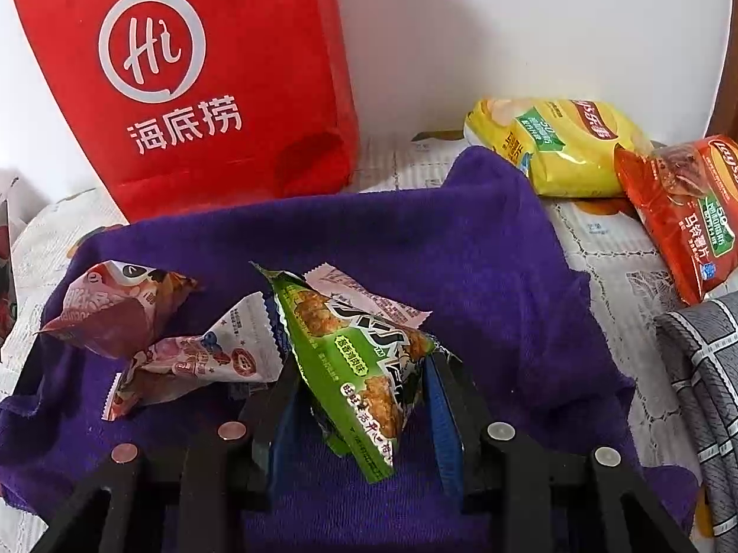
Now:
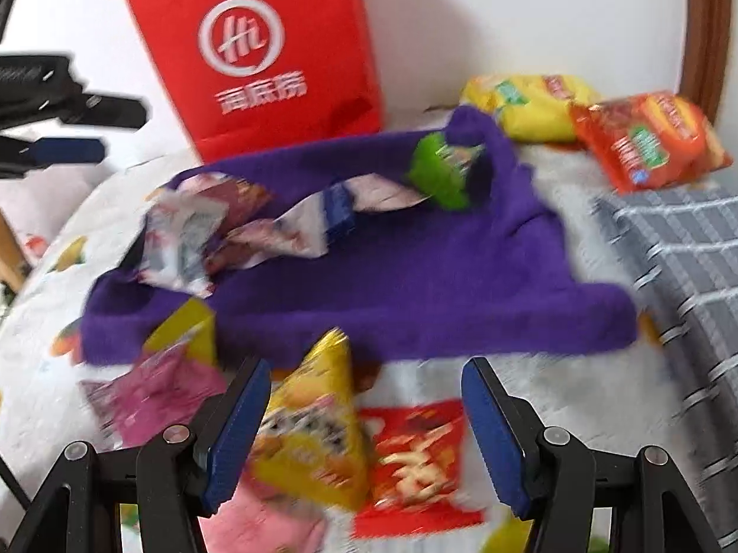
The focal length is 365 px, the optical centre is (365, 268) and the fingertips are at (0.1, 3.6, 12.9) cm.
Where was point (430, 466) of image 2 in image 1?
out of view
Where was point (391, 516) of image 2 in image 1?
out of view
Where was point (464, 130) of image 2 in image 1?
[480, 191]
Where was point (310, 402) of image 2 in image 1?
out of view
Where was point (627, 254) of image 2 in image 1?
[693, 408]
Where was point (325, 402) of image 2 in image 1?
out of view
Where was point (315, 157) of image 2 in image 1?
[257, 229]
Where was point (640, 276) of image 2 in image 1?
[707, 445]
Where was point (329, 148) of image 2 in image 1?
[278, 214]
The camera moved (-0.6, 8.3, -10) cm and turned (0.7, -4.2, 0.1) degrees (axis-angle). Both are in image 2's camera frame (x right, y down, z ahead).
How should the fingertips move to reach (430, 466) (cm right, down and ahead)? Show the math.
Match in image 1: out of view, so can't triangulate
Estimated depth ~ 13.6 cm
Right of the camera ~ 2.7 cm
Down from the camera ~ 8.4 cm
Offset = (right, down, depth) - fingertips = (2.7, 8.4, 13.6) - (0.1, 3.6, 12.9) = (2.6, 4.8, 0.7) cm
Would the fingertips close on that exact spot? no
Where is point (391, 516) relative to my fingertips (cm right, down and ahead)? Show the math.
Match in image 1: out of view, so can't triangulate
Estimated depth ~ 12.5 cm
Right of the camera ~ 1.1 cm
Down from the camera ~ 10.3 cm
Offset = (right, down, depth) - fingertips = (1.1, 10.3, 12.5) - (0.1, 3.6, 12.9) = (1.0, 6.7, -0.4) cm
Would the fingertips close on that exact spot? no
